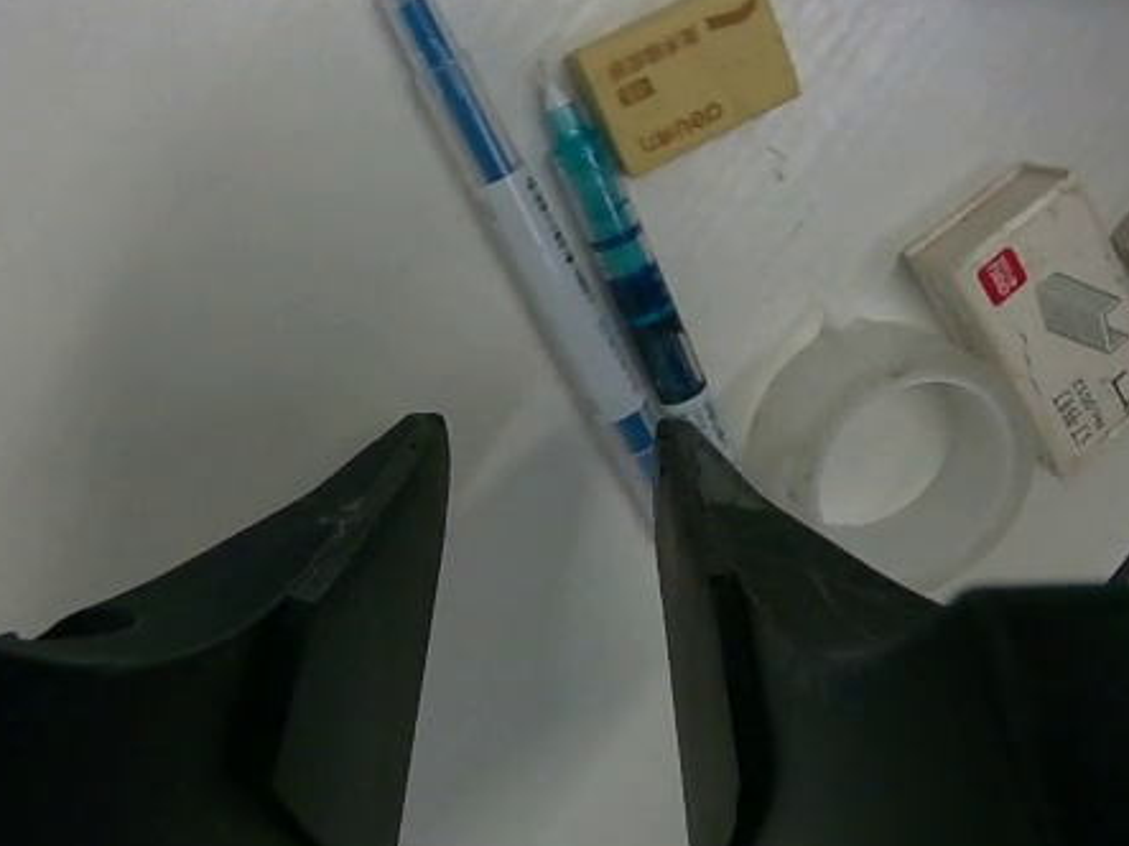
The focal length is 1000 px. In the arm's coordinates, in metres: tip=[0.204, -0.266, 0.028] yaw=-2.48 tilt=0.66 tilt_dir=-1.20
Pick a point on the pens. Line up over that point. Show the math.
Pens: at (490, 174)
Spot straight below the gripper: (517, 378)
Offset right in the image ≈ -0.004 m
Offset up in the image ≈ 0.036 m
Image right, in the arm's axes = (cos(yaw), sin(yaw)) = (cos(-2.48), sin(-2.48)) = (-0.789, -0.614)
Image up, in the arm's axes = (-sin(yaw), cos(yaw)) = (0.614, -0.789)
Move = offset right * image right + offset up * image up = -0.004 * (-0.789, -0.614) + 0.036 * (0.614, -0.789) = (0.025, -0.026) m
New position = tip + move = (0.204, -0.266) + (0.025, -0.026) = (0.229, -0.292) m
Distance to move = sqrt(0.025^2 + (-0.026)^2) = 0.036 m
Already lined up (within 0.02 m)? 0.036 >= 0.02, so no
